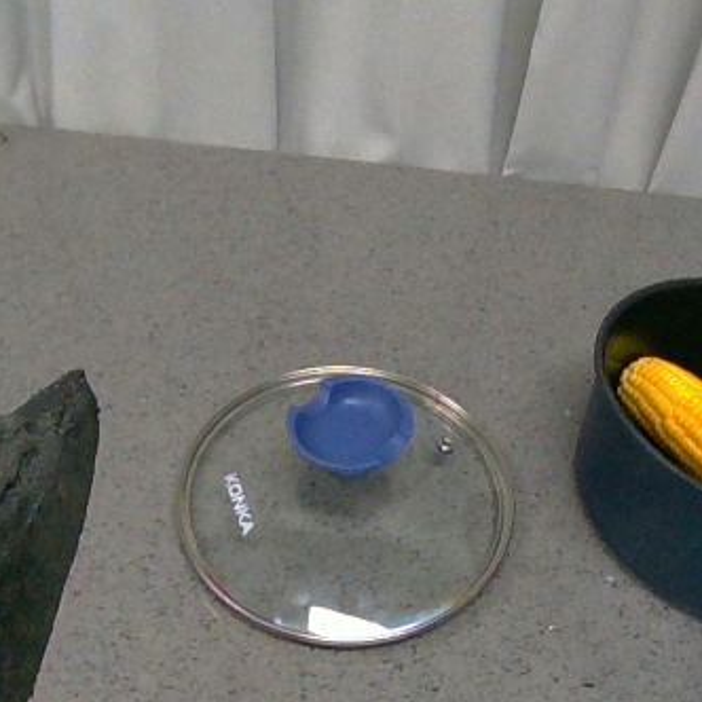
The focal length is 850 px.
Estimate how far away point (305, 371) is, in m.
0.502
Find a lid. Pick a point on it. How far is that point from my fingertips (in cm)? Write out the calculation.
Where the fingertips would meet: at (450, 401), depth ~ 10.2 cm
Lid: at (345, 500), depth ~ 42.7 cm
Forward = object depth - fingertip depth = 42.7 - 10.2 = 32.5 cm
Right of the fingertips ~ -2.0 cm
Down from the fingertips ~ 10.9 cm
Distance = sqrt(forward**2 + right**2 + down**2) = sqrt(32.5**2 + (-2.0)**2 + 10.9**2) = 34.3 cm
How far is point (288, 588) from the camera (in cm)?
38.3
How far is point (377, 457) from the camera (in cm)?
39.0
